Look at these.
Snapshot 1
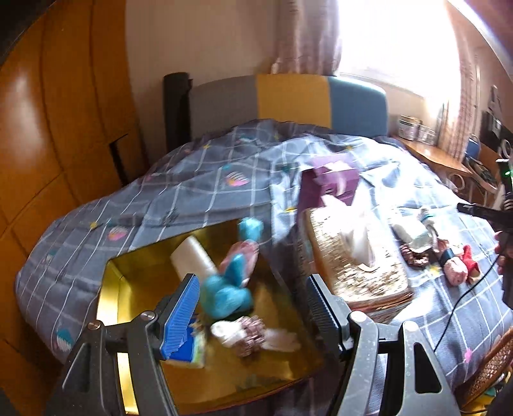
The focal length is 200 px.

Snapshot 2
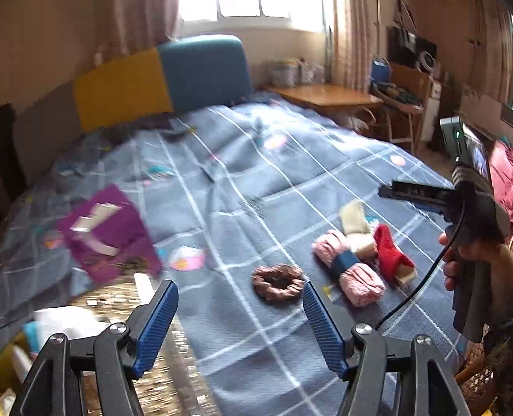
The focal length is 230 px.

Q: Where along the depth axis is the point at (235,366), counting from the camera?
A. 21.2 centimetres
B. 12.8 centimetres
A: A.
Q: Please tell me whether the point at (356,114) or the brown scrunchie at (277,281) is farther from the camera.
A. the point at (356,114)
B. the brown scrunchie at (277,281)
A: A.
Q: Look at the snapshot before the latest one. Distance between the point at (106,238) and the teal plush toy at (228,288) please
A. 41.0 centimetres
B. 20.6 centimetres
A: A.
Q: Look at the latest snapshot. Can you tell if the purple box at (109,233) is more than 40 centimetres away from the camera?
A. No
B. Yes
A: A.
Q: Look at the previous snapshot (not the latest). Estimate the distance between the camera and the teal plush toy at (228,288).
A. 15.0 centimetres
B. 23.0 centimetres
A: B.
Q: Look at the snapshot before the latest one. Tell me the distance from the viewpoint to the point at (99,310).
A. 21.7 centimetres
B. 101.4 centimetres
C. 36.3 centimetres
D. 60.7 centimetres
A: A.
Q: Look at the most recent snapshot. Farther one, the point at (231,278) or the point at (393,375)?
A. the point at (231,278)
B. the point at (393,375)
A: A.
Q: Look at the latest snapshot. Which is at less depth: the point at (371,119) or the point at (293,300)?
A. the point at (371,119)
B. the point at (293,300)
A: B.
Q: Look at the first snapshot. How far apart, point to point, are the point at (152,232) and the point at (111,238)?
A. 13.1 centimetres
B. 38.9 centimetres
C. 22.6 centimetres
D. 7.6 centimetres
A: A.
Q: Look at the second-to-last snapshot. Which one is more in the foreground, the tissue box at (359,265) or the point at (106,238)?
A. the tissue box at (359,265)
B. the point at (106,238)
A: A.
